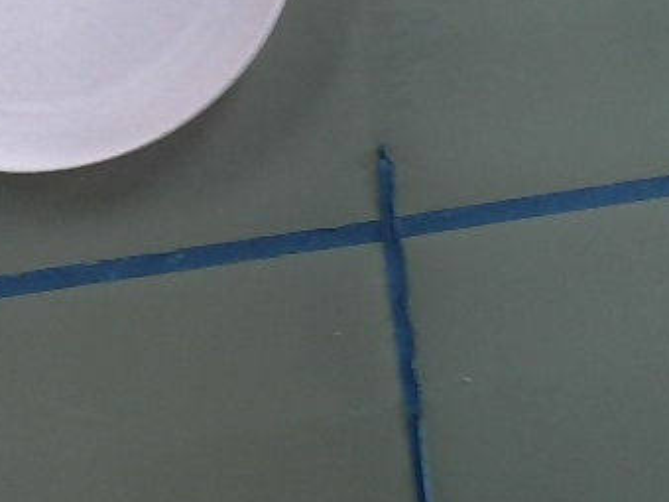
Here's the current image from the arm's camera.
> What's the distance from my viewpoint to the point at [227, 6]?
About 405 millimetres.
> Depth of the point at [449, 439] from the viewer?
About 418 millimetres.
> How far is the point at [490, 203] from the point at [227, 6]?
About 148 millimetres.
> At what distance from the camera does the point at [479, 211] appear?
About 428 millimetres.
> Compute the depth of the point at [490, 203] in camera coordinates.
About 429 millimetres.
